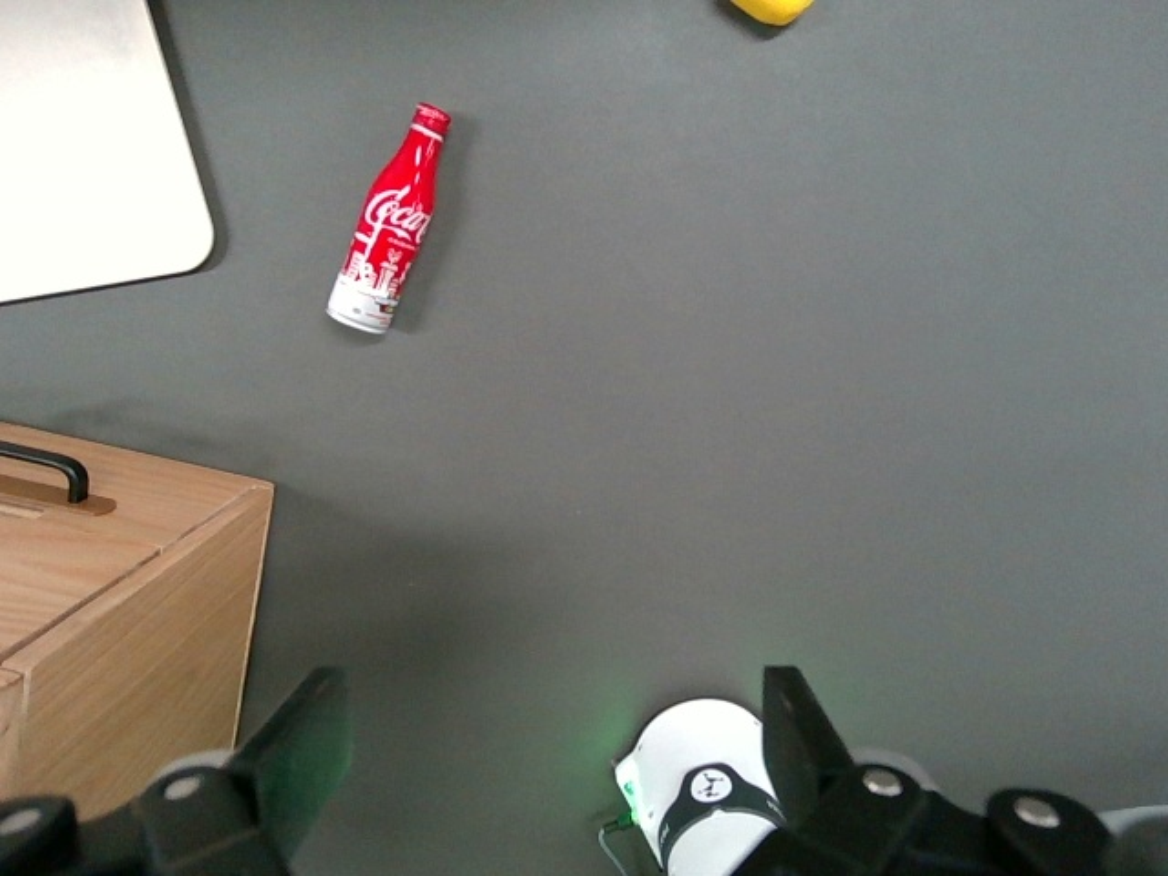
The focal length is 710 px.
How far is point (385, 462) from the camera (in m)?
0.664
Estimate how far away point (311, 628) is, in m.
0.701
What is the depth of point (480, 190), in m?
0.609
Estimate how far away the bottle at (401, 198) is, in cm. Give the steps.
Physical span ≈ 18.9 cm
Edge pixels: (354, 328), (435, 107)
Apparent span = sqrt((435 - 354)^2 + (328 - 107)^2) = 235 px
Distance = focal length * physical span / apparent span = 710 * 18.9 / 235 = 57.1 cm
